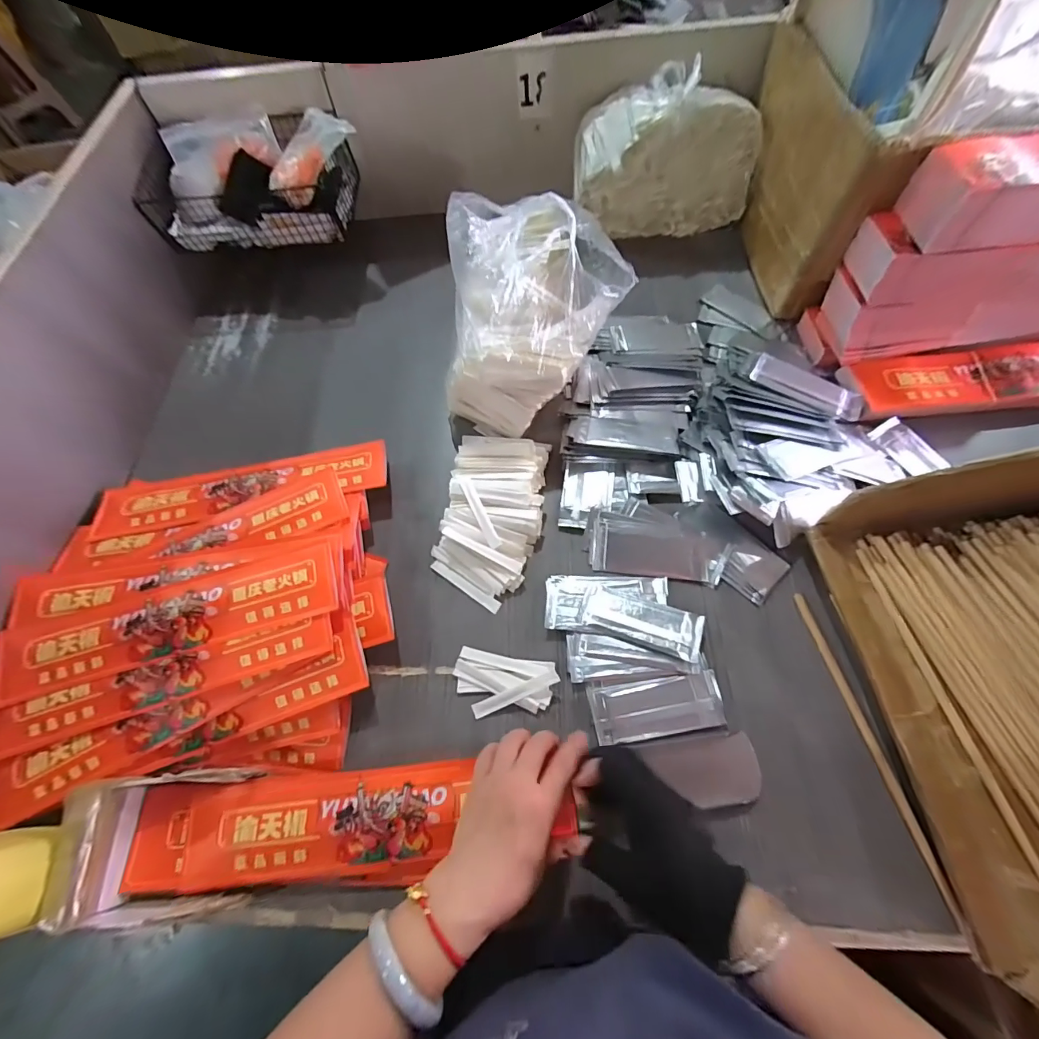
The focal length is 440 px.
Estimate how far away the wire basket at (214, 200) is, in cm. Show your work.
Edges: (135, 194), (358, 174)
Real size: about 32.8 cm
Apparent size = sqrt((358 - 135)^2 + (194 - 174)^2) = 224 px
Depth = focal length * real size / apparent size = 440 * 32.8 / 224 = 64.4 cm
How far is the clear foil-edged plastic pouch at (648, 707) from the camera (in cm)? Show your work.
Edges: (592, 718), (720, 698)
Real size: about 12.5 cm
Apparent size = sqrt((720 - 592)^2 + (718 - 698)^2) = 130 px
Depth = focal length * real size / apparent size = 440 * 12.5 / 130 = 42.3 cm
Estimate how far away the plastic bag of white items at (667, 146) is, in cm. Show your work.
Edges: (574, 146), (761, 146)
Real size: about 27.5 cm
Apparent size = 761 - 574 = 187 px
Depth = focal length * real size / apparent size = 440 * 27.5 / 187 = 64.7 cm
